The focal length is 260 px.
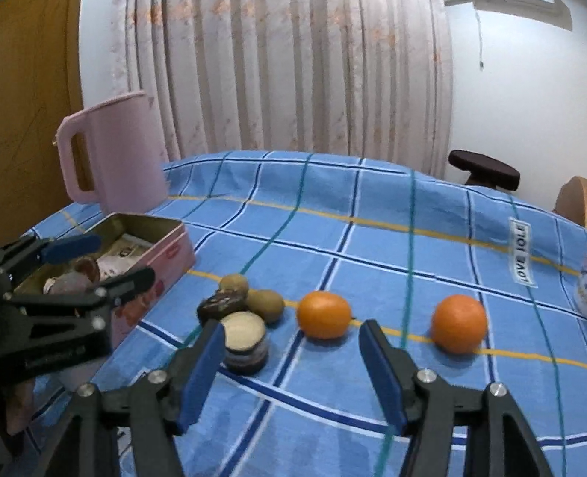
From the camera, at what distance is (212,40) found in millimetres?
813

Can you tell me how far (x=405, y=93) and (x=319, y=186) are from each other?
1758 mm

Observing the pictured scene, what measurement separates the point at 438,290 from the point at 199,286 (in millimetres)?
226

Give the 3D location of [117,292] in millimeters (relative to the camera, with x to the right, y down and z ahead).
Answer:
(-99, 29, 120)

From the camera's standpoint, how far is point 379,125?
1519 mm

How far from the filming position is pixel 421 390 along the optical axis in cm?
6.4

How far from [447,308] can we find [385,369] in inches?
4.50

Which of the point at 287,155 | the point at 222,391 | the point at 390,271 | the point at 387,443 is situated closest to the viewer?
the point at 387,443

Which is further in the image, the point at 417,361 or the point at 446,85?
the point at 446,85

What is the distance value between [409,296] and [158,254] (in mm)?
228

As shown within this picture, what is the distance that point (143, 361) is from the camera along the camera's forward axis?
0.519 feet

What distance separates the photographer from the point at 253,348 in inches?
5.75

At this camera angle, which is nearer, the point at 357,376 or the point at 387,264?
the point at 357,376

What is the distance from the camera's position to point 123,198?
14.85 inches

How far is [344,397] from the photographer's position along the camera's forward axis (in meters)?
0.138

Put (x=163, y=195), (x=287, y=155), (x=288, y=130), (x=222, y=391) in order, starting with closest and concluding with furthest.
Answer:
(x=222, y=391) → (x=287, y=155) → (x=163, y=195) → (x=288, y=130)

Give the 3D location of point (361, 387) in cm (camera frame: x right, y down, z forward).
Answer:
(4.4, 9.3, 14.3)

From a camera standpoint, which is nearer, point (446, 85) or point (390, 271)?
point (390, 271)

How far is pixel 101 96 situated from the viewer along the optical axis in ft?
2.276

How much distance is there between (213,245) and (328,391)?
0.686ft

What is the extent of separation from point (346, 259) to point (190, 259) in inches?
6.37

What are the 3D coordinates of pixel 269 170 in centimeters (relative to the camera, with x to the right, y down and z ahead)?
(-3.6, -10.4, 39.3)

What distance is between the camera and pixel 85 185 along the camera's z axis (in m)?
0.838
